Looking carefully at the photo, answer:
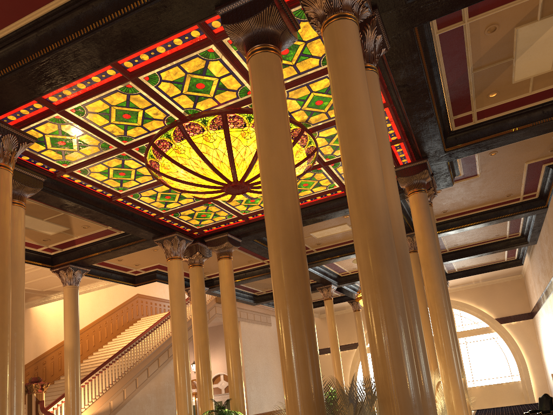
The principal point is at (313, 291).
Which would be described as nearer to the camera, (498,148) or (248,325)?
(498,148)

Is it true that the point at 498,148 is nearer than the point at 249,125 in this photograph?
No

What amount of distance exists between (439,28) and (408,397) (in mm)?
4780

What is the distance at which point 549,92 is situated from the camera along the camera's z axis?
7.69 m

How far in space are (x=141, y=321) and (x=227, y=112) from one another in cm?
1575

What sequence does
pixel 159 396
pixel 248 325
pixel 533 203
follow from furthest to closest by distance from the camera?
pixel 248 325, pixel 159 396, pixel 533 203

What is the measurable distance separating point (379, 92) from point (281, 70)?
1.14 meters

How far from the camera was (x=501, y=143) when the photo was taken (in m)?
8.56

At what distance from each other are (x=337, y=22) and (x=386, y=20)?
116 centimetres

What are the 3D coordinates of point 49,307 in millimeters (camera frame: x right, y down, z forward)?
(-9564, 600, 17054)

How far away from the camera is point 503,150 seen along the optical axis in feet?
31.3

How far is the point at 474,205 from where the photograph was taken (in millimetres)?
12514

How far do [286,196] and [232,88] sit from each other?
2987 mm

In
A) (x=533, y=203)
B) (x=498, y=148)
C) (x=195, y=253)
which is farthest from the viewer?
(x=533, y=203)

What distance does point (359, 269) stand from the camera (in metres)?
4.02

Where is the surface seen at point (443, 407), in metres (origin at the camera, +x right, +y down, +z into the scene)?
(2.35, 2.09, 8.41)

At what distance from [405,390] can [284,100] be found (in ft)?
9.98

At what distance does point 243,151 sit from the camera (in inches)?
289

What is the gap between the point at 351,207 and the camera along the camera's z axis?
412 cm

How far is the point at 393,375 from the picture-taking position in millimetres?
3715

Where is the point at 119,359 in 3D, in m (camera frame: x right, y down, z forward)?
(-6.00, 2.12, 14.56)

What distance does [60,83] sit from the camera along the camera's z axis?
551cm

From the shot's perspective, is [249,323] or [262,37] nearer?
[262,37]
